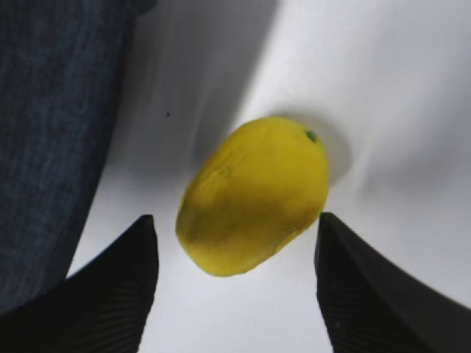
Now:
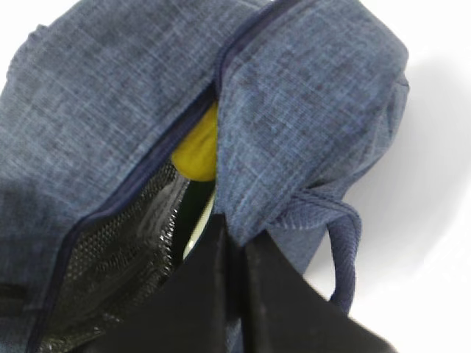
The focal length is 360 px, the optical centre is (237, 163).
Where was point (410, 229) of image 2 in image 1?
out of view
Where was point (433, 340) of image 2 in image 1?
out of view
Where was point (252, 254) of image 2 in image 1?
on the gripper
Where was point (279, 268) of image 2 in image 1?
on the gripper
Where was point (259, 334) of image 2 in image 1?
on the gripper
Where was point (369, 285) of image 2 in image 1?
out of view
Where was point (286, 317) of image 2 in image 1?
on the gripper
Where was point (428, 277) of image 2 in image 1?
out of view
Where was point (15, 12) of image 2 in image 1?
out of view
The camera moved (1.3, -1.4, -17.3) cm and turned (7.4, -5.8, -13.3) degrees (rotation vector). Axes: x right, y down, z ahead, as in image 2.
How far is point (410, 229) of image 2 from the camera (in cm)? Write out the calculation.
Match in image 1: out of view, so can't triangulate
Depth ≈ 26.4 cm
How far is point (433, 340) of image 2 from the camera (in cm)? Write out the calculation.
Match in image 1: out of view, so can't triangulate
Depth ≈ 25.9 cm
